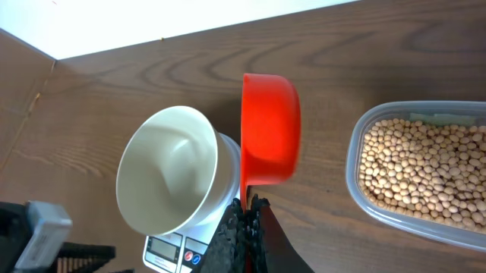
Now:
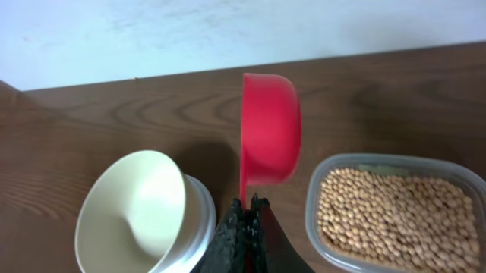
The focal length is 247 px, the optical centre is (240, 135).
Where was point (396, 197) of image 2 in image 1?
[455, 149]
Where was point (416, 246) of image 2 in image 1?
[478, 203]
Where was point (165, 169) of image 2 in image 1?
[196, 123]
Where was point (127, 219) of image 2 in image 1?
[163, 173]
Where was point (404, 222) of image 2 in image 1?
[463, 177]
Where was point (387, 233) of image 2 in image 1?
[442, 189]
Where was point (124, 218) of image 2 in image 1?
[160, 172]
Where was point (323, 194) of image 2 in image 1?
[366, 147]
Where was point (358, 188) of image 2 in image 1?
[408, 140]
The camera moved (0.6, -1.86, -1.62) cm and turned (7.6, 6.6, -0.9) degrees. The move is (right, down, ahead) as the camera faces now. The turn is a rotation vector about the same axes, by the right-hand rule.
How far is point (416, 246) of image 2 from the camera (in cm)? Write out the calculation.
Match in image 1: (478, 203)
Lens distortion: small
Corrected for the turn = (478, 203) rotated by (-7.6, -6.6, 0.9) degrees = (436, 235)
Parallax in x = 436 - 416 = 20 px
Pixels from centre = 436 - 240 = 196 px
Depth = (focal length * move right - pixels from centre * move ahead) / parallax = (247 * 0.6 - 196 * (-1.62)) / 20 = (148.2 - (-317.52)) / 20 = 465.72 / 20 = 23.3 cm
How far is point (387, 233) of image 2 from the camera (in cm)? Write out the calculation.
Match in image 1: (442, 189)
Lens distortion: small
Corrected for the turn = (442, 189) rotated by (-7.6, -6.6, 0.9) degrees = (404, 221)
Parallax in x = 404 - 387 = 17 px
Pixels from centre = 404 - 240 = 164 px
Depth = (focal length * move right - pixels from centre * move ahead) / parallax = (247 * 0.6 - 164 * (-1.62)) / 17 = (148.2 - (-265.68)) / 17 = 413.88 / 17 = 24.3 cm
